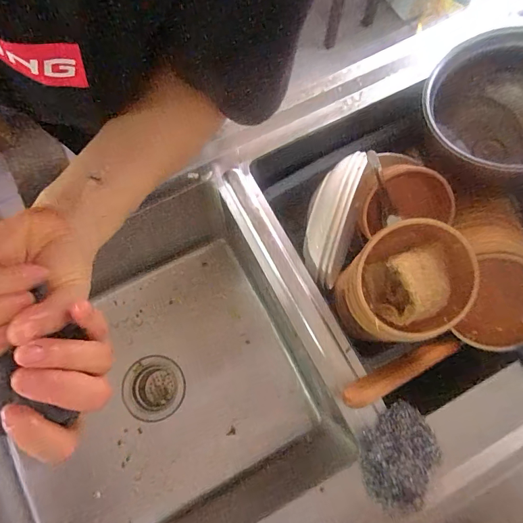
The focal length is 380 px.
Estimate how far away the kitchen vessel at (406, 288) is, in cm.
43.7
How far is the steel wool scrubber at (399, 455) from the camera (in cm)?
41.9
